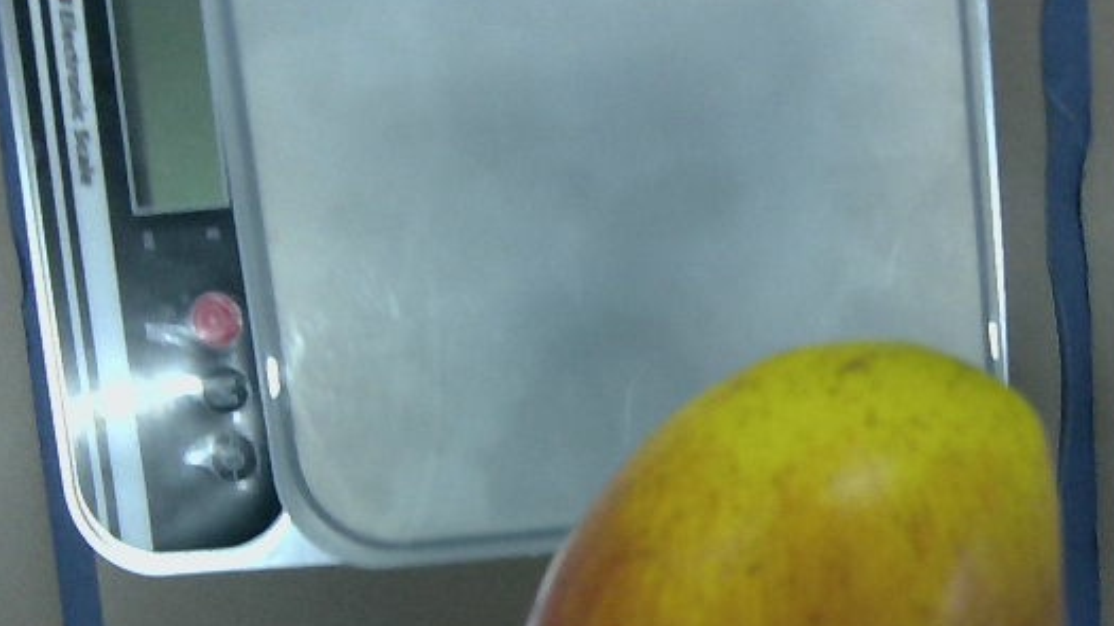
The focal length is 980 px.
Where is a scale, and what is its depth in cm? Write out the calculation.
Location: (423, 177)
Edge pixels: (27, 224), (996, 195)
Span in pixels = √((996 - 27)² + (224 - 195)²) = 969 px
Real span ≈ 20.1 cm
Distance = focal length · real span / span in pixels = 980 · 20.1 / 969 = 20.3 cm
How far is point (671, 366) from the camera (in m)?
0.192
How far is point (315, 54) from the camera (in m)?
0.190
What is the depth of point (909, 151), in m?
0.187
